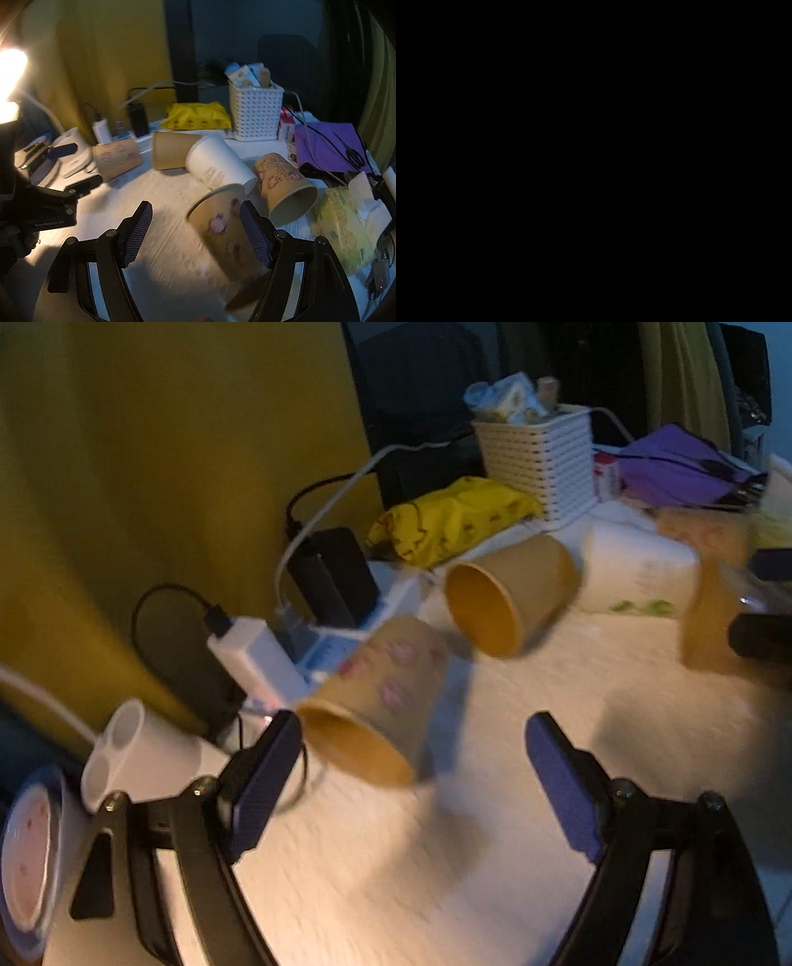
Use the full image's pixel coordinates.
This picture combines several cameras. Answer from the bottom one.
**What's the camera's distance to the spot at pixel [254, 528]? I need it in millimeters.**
209

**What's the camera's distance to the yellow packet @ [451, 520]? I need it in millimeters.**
267

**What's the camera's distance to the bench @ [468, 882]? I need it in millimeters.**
136

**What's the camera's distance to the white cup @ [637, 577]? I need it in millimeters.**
175

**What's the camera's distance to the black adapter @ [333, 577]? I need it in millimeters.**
228

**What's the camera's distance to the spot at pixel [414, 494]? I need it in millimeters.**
328

